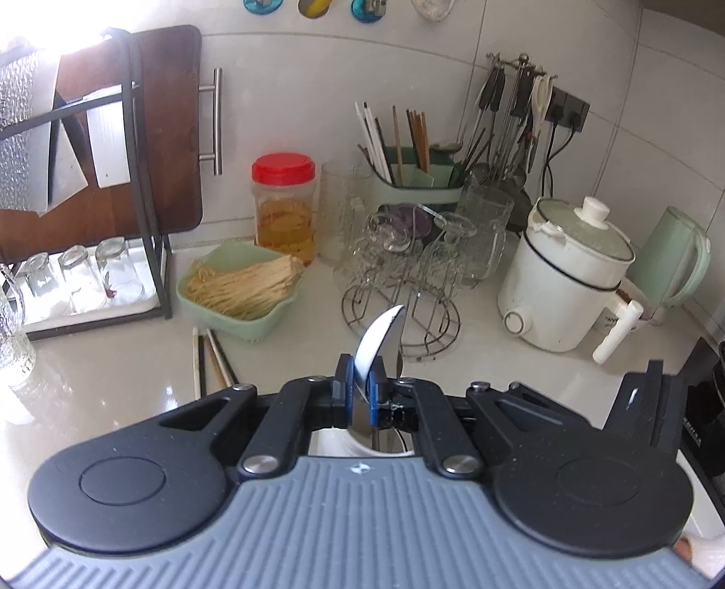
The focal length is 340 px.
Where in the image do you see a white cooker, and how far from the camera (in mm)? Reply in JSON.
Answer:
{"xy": [562, 281], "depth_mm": 385}

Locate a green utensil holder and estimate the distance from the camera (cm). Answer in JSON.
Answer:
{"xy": [417, 190], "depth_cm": 49.9}

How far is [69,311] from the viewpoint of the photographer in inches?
14.02

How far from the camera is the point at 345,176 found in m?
0.47

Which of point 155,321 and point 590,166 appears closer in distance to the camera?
point 155,321

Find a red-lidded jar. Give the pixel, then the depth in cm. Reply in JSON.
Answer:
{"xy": [283, 204], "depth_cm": 45.4}

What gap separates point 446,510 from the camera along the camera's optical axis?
0.153ft

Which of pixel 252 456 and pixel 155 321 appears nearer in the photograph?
pixel 252 456

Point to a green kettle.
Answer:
(671,258)

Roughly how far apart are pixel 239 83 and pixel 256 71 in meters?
0.03

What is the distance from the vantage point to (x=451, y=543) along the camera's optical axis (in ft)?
0.13

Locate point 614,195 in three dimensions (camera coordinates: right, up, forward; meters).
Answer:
(0.783, 0.278, 0.812)

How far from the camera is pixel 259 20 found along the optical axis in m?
0.35

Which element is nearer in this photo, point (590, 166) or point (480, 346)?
point (480, 346)

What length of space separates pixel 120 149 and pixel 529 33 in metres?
0.73

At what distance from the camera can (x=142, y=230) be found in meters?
0.32

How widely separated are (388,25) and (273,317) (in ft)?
1.54

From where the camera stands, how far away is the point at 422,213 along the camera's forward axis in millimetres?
437

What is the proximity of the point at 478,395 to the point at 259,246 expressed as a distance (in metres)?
0.41

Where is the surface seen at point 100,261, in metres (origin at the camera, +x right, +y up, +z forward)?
(-0.352, 0.032, 0.359)

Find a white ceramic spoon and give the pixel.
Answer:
[381,335]

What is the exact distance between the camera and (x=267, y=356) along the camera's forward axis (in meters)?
0.39
